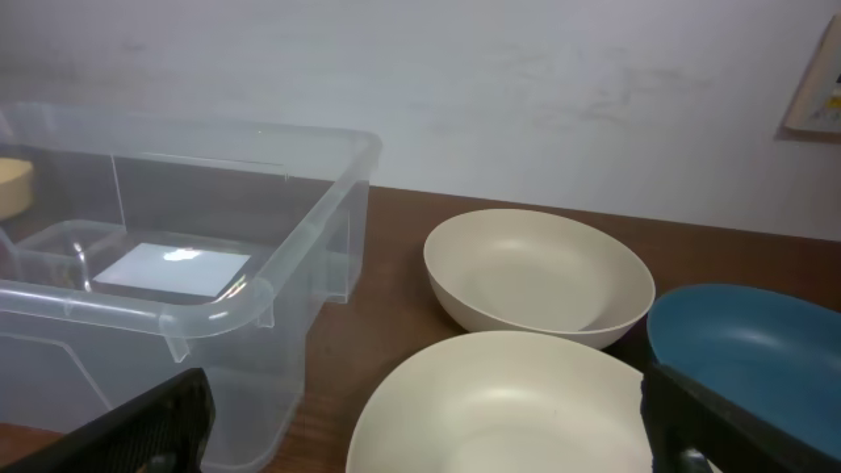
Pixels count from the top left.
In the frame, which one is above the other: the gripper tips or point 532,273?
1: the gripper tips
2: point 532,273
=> 2
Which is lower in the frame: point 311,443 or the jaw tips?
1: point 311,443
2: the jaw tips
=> 1
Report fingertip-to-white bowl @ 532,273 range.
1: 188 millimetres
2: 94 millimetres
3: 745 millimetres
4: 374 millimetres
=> 4
